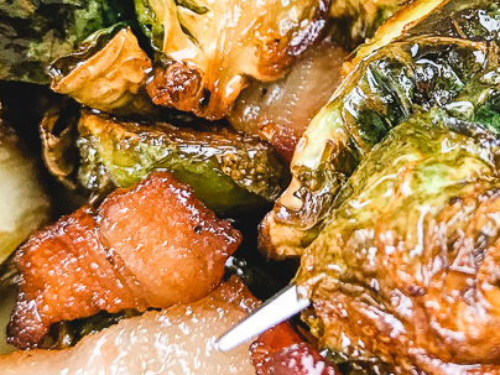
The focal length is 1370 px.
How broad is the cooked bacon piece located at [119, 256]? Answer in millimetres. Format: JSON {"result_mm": 11}
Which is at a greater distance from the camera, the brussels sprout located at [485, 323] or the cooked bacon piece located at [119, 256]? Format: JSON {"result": "cooked bacon piece"}
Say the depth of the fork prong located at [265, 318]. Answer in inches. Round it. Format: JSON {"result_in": 5}
